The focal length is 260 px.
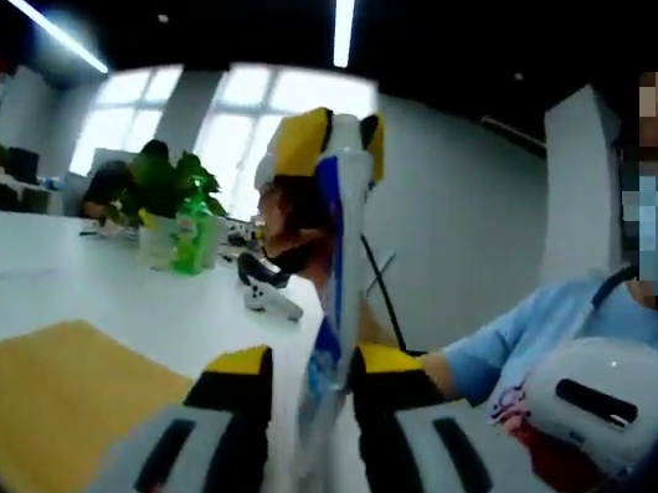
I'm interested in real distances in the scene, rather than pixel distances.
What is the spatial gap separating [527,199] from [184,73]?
4.374 m

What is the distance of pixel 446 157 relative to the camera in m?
2.363

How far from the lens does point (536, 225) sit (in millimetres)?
2358

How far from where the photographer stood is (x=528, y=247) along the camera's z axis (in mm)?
2362

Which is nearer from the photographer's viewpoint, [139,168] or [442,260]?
[139,168]

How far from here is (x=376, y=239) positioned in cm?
237.5

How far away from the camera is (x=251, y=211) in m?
2.371

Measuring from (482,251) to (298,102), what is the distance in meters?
2.449

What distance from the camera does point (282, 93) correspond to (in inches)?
92.63

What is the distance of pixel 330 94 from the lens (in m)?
2.357

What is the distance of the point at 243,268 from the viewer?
71.4 cm

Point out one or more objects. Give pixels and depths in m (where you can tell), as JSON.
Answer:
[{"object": "potted plant", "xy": [164, 186], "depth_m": 0.699}, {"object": "small wooden board", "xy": [40, 400]}, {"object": "white table", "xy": [71, 278]}, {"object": "light blue shirt", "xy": [531, 342]}, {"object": "toothpaste tube", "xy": [335, 263]}, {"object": "green bottle", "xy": [194, 236], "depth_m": 0.604}]

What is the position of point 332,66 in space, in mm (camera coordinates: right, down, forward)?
(62, -1948, 2331)

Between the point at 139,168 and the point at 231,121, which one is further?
the point at 231,121

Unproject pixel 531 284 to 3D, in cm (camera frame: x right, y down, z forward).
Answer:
(242.4, 48.9, 236.8)

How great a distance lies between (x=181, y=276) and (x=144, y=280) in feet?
0.428

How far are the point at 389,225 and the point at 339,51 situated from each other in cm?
166.7

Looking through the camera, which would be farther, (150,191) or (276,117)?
(276,117)
